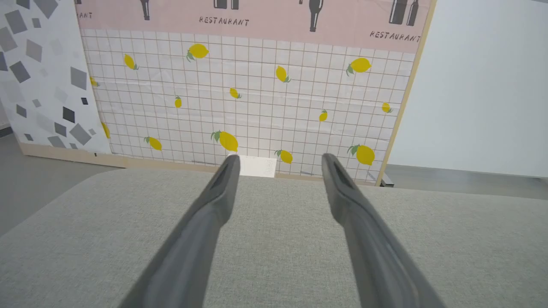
Q1. From where this photo was taken, how far away is the spot at pixel (118, 114) (mm)? No need to be exact. Leave out the unit.
A1. 884

Q2. Pick the nearer of the spot at pixel (302, 73) and the spot at pixel (440, 102).
A2. spot at pixel (302, 73)

Q3. What depth would a depth sensor at the camera report for the spot at pixel (482, 259) (mm)? No need to be exact. Leave out the unit.
A3. 248

Q4. How far off is the spot at pixel (118, 114) from the spot at pixel (440, 102) (mm)? No need to be exact. Leave out the unit.
A4. 1441

Q5. Say the depth of the spot at pixel (43, 245). (in mm) No need to be exact. Leave out the unit.
A5. 239

Q6. Is the spot at pixel (215, 53) nearer the camera than the spot at pixel (458, 143), or is it the reverse?
A6. spot at pixel (215, 53)

Q7. What's the as-the-crow-flies distance from the spot at pixel (458, 143) to the spot at pixel (43, 245) (mm)? No need to be exact. Leave out the unit.
A7. 1451

